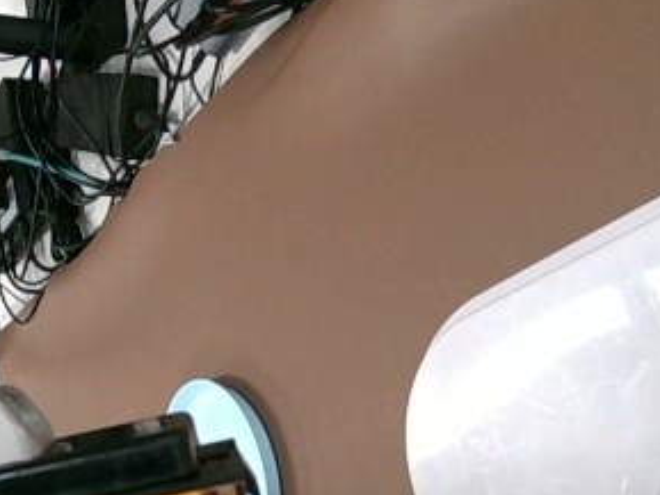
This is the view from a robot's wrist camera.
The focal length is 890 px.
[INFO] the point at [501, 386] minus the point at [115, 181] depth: -23.5 in
